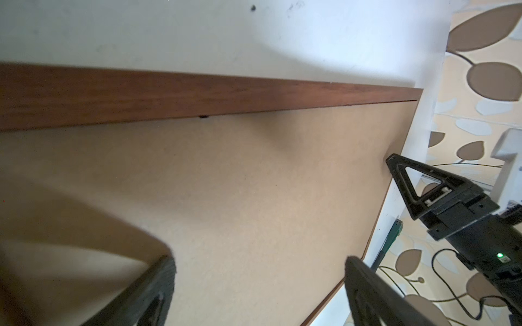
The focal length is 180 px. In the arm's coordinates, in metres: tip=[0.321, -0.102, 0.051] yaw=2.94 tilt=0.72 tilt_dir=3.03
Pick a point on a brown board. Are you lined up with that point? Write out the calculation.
Brown board: at (44, 90)
Going straight down, the gripper lands at: (224, 231)
Gap right in the image ≈ -0.053 m
Gap up in the image ≈ 0.082 m
Image right, in the arm's axes = (cos(yaw), sin(yaw)) = (cos(2.94), sin(2.94)) = (-0.980, 0.200)
Image up, in the arm's axes = (-sin(yaw), cos(yaw)) = (-0.200, -0.980)
Move = gap right × image right + gap up × image up = -0.053 × (-0.980, 0.200) + 0.082 × (-0.200, -0.980) = (0.036, -0.091) m
New position = tip + move = (0.321, -0.102) + (0.036, -0.091) = (0.357, -0.193) m
Length of the move = √(0.036² + (-0.091)²) = 0.098 m
Lined up (within 0.02 m)? 0.098 ≥ 0.02, so no
